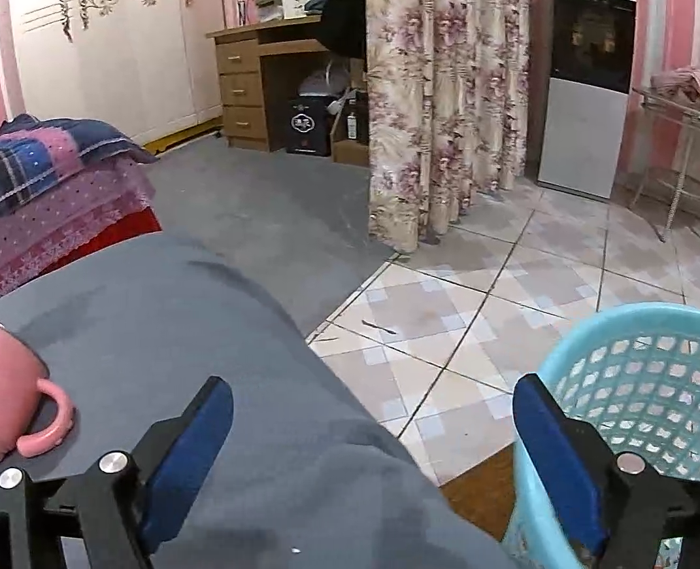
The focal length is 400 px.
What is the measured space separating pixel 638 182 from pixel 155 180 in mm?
2504

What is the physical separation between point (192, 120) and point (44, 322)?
2.78 m

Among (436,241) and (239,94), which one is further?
(239,94)

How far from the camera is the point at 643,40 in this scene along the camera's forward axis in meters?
1.22

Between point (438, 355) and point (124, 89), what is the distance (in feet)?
8.09

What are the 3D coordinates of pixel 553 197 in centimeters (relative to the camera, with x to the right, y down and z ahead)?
(86.2, -37.0, 153.8)

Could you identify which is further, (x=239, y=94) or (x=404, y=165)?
(x=239, y=94)

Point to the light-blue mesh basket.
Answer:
(651, 312)

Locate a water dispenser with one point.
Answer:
(589, 75)

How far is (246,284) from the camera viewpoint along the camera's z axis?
320mm

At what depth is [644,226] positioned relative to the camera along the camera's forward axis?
1314 mm

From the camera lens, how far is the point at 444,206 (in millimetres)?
1182

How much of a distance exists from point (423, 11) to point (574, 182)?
1.12 m

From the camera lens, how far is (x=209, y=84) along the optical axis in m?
2.58

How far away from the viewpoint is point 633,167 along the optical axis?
1.54 metres

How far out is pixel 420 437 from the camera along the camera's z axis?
731 mm

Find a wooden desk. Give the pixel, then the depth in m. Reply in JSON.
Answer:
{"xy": [266, 75], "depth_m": 1.938}

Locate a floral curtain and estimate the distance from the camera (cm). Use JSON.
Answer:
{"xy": [429, 87], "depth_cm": 91.4}

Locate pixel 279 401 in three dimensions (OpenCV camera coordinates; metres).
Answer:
(-0.039, 0.064, 0.213)

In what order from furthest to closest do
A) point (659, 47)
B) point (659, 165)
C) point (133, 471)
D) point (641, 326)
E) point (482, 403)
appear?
point (659, 165) > point (659, 47) > point (482, 403) > point (641, 326) > point (133, 471)

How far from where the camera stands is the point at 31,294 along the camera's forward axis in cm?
28.4
